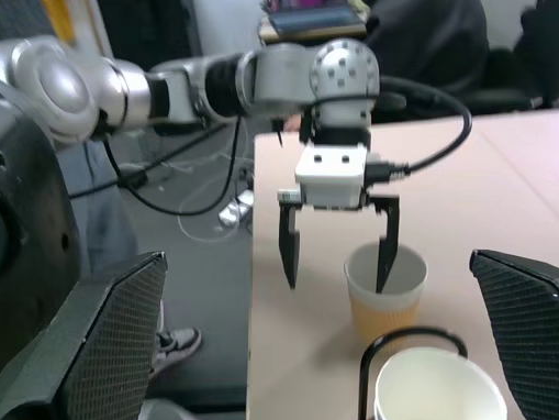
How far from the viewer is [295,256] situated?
38.1 cm

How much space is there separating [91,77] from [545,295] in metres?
0.367

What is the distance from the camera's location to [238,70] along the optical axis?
0.395 meters

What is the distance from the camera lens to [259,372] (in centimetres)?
39.0

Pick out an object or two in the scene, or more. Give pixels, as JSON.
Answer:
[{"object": "seated person", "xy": [411, 22]}]

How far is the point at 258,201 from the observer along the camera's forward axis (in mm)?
609

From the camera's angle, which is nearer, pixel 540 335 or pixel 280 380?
pixel 540 335

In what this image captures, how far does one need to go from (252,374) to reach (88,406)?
0.349m

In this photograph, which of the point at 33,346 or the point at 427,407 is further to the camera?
the point at 427,407

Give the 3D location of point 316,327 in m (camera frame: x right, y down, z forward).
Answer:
(0.036, 0.115, 0.424)

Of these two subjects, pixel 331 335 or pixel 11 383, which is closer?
pixel 11 383

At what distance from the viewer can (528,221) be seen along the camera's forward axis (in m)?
0.529

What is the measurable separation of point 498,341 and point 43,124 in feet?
0.945

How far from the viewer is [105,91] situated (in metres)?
0.375

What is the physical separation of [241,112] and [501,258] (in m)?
0.352

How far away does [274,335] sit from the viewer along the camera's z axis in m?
0.422

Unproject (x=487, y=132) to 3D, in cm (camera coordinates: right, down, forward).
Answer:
(34.3, -12.8, 72.1)

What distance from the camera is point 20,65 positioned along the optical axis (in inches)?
11.40
